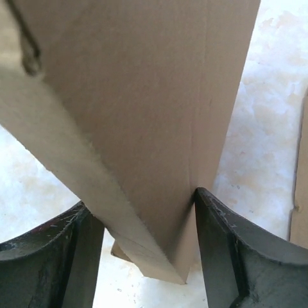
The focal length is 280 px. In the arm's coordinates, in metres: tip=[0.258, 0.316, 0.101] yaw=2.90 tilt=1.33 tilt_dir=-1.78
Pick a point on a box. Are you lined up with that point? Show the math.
Box: pixel (155, 128)
Going straight down, the gripper lands at: (166, 227)
Offset right in the image ≈ 0.013 m (as if seen from straight overhead; perspective puts the point's pixel left of the landing spot)
Offset up in the image ≈ -0.005 m (as if seen from straight overhead; perspective puts the point's pixel above the landing spot)
Image right, in the arm's axes = (cos(yaw), sin(yaw)) = (cos(2.90), sin(2.90)) = (-0.971, 0.239)
Image up, in the arm's axes = (-sin(yaw), cos(yaw)) = (-0.239, -0.971)
Move = offset right × image right + offset up × image up = 0.013 × (-0.971, 0.239) + (-0.005) × (-0.239, -0.971) = (-0.011, 0.008) m
New position = tip + move = (0.258, 0.316) + (-0.011, 0.008) = (0.247, 0.324) m
Distance to move = √((-0.011)² + 0.008²) = 0.014 m
Lined up (within 0.02 m)? 0.014 < 0.02, so yes
